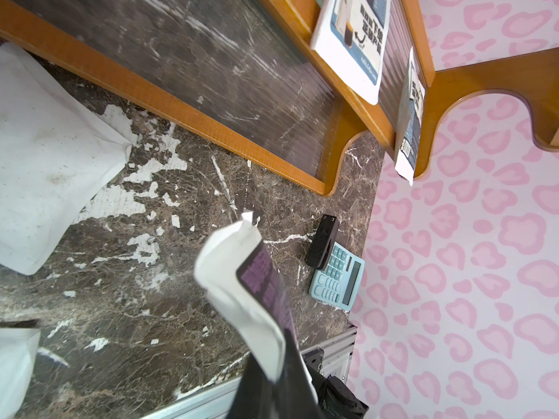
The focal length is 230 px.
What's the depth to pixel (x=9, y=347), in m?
about 0.167m
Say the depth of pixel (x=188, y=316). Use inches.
about 11.3in
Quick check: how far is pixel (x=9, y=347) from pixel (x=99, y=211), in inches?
about 4.2in
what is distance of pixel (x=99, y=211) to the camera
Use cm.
about 20.5cm
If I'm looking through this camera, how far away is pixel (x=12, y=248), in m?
about 0.165m
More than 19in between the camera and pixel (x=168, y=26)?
no
